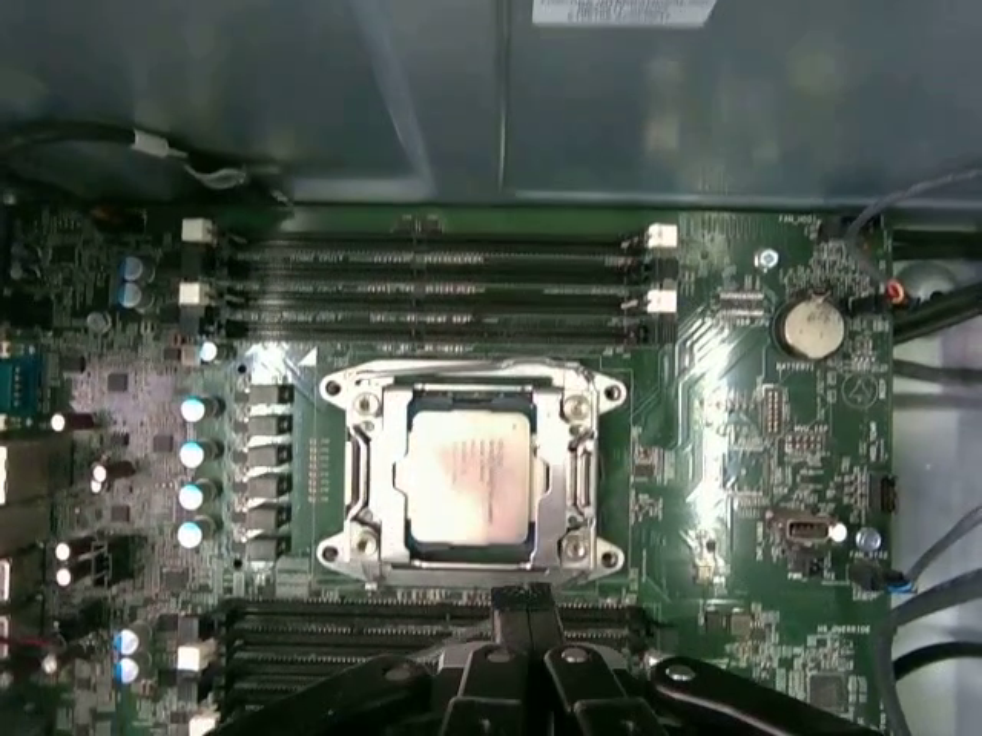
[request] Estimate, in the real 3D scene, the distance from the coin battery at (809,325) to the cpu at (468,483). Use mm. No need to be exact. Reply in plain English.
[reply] approx 124 millimetres
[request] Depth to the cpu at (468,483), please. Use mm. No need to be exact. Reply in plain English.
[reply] Approximately 197 millimetres.
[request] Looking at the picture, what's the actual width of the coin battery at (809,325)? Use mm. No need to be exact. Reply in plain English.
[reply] Approximately 22 millimetres.
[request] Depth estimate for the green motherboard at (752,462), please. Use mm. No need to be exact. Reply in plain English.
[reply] Around 205 millimetres.
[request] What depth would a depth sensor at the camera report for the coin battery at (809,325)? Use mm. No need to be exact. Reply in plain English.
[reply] About 200 millimetres from the camera.
